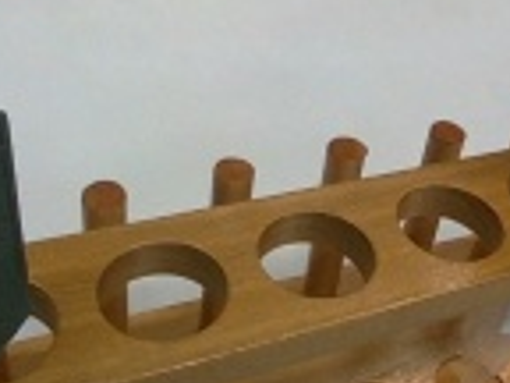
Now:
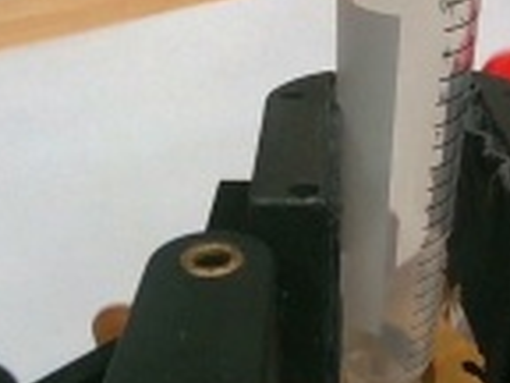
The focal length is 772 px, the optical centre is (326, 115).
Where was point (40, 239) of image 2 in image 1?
[114, 132]
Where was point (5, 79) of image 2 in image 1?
out of view
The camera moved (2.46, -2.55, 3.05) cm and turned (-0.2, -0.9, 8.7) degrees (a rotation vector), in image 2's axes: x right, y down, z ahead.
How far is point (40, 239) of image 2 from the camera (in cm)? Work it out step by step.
Same point in image 1: (114, 132)
Lens distortion: small
Corrected for the turn = (114, 132) rotated by (0.2, 0.9, -8.7) degrees = (132, 160)
Shift in x = 132 − 40 = 92 px
Pixels from centre = 132 − 326 = -194 px
Depth = (focal length × move right − pixels from centre × move ahead) / shift = (772 × 2.46 − (-194) × 3.05) / 92 = (1899.12 − (-591.7)) / 92 = 2490.82 / 92 = 27.1 cm
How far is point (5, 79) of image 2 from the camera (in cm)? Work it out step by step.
Same point in image 1: out of view, so can't triangulate
Depth by eye ≈ 34.3 cm
